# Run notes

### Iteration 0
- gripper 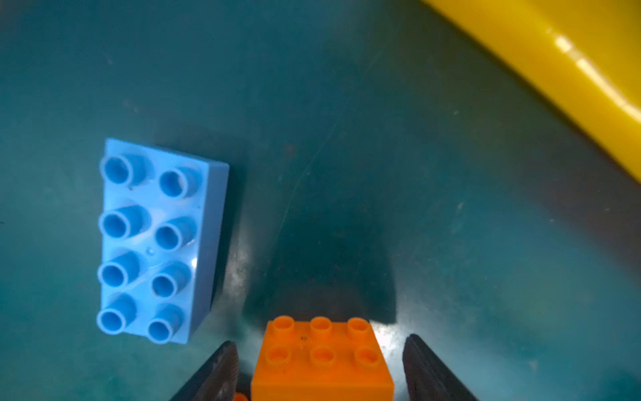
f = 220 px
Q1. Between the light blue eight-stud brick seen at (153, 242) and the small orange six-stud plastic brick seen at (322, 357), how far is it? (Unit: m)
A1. 0.071 m.

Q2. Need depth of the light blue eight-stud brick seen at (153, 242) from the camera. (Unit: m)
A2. 0.078 m.


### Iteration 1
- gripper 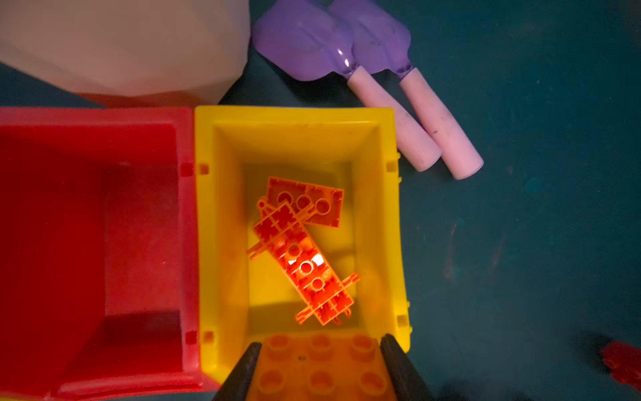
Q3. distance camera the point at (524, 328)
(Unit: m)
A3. 0.224 m.

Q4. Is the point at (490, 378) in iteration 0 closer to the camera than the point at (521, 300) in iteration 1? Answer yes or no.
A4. Yes.

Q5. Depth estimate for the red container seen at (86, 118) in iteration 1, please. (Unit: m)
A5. 0.125 m.

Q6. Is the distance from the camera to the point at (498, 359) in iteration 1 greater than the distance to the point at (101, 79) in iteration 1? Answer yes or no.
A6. Yes.

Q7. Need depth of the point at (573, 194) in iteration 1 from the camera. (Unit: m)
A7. 0.234 m.

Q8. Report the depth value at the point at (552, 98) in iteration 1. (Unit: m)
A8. 0.236 m.

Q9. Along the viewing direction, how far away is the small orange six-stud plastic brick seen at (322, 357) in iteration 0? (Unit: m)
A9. 0.083 m.

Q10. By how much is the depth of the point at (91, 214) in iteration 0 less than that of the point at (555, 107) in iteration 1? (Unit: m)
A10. 0.142 m.

